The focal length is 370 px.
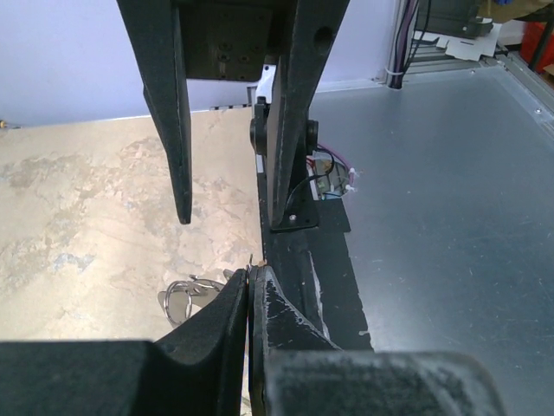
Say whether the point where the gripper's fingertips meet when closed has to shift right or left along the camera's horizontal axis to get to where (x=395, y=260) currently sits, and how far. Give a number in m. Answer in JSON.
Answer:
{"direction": "right", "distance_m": 0.162}

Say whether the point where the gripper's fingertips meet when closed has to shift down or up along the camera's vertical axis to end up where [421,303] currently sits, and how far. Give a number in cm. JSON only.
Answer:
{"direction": "down", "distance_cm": 8.8}

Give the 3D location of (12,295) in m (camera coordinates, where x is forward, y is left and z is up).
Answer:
(0.479, 0.346, -0.114)

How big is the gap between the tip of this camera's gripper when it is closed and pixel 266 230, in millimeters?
383

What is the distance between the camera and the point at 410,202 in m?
0.549

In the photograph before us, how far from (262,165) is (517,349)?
1.405 feet

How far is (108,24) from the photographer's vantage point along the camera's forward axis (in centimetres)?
67.1

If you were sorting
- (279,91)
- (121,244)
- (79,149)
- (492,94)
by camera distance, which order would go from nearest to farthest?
(279,91) → (121,244) → (79,149) → (492,94)

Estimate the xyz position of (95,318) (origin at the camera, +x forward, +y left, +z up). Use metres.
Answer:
(0.450, 0.222, -0.135)

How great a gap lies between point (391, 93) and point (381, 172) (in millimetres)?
245

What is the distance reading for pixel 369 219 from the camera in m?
0.531

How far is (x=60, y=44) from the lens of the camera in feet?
2.256

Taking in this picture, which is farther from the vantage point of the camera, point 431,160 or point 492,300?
point 431,160

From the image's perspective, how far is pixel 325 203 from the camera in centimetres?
55.5

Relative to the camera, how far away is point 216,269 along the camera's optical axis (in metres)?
0.492

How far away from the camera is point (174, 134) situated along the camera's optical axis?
0.478 feet

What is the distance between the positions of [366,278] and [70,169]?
0.531 m

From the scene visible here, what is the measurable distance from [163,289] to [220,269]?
0.251ft

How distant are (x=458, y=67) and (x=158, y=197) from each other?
68.6cm

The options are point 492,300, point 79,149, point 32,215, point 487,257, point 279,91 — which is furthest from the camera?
point 79,149

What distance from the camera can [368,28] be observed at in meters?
0.714

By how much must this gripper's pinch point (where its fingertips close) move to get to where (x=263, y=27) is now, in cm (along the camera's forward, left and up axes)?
(1.3, -0.3, 10.4)

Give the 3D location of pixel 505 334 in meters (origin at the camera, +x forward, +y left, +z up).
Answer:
(0.410, -0.254, -0.140)

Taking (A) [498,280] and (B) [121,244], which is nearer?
(A) [498,280]

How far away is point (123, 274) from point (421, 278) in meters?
0.387

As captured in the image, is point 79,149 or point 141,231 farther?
point 79,149

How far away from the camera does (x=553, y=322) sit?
1.367 ft
